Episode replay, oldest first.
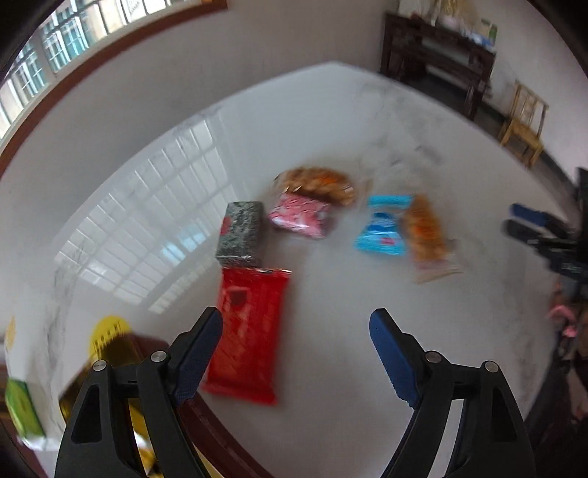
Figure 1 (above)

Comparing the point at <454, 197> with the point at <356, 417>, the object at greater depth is the point at <454, 197>.
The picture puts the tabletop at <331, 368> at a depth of 6 in.
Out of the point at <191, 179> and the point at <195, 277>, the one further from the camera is the point at <191, 179>.
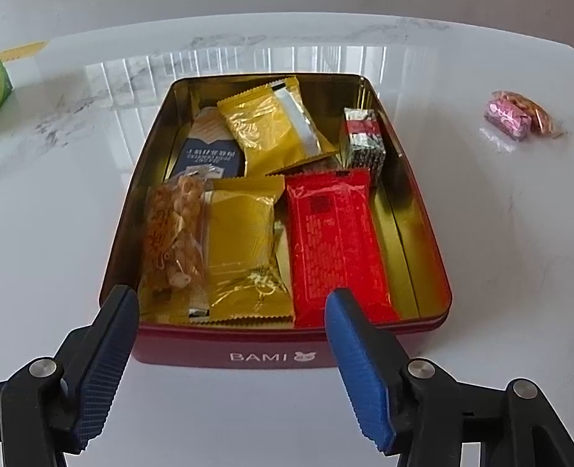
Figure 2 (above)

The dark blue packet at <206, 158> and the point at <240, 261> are 4 in apart.
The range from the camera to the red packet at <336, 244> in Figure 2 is 9 in.
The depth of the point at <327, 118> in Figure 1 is 12 in.
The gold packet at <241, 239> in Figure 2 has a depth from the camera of 9 in.
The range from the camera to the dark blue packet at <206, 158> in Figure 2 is 11 in.
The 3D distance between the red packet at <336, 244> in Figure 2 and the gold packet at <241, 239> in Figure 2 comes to 2 in.
